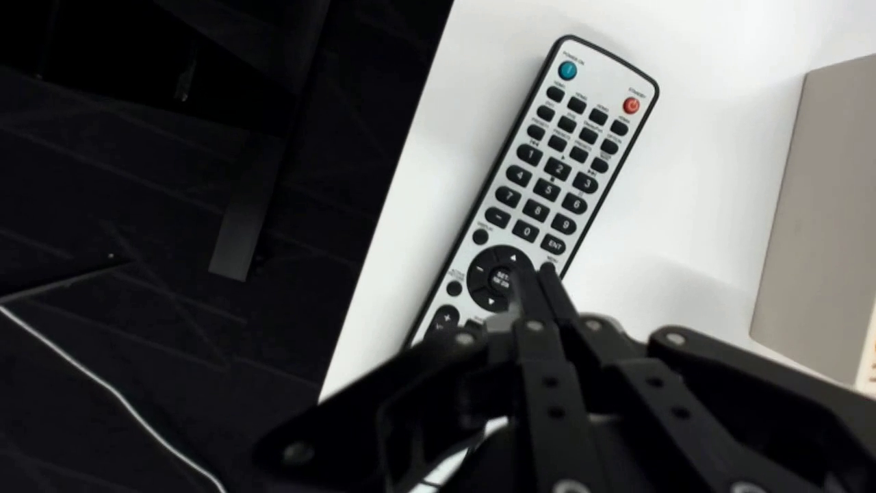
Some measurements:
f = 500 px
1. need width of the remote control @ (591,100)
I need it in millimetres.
~50 millimetres
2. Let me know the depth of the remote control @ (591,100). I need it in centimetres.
~21.9 centimetres
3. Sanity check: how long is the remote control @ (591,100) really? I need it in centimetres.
~13.0 centimetres
